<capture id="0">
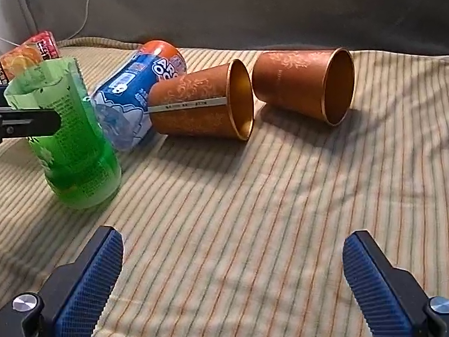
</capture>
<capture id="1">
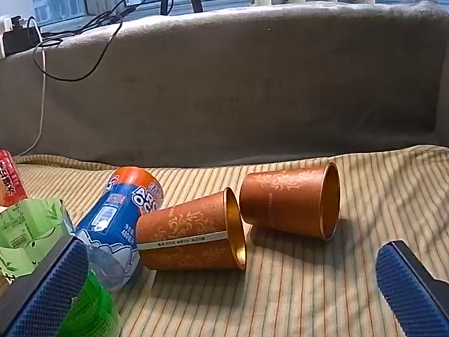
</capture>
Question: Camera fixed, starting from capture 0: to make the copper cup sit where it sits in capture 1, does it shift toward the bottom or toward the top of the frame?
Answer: toward the bottom

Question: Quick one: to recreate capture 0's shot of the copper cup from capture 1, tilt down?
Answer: yes

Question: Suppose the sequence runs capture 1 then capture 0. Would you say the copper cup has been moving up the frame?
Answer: yes

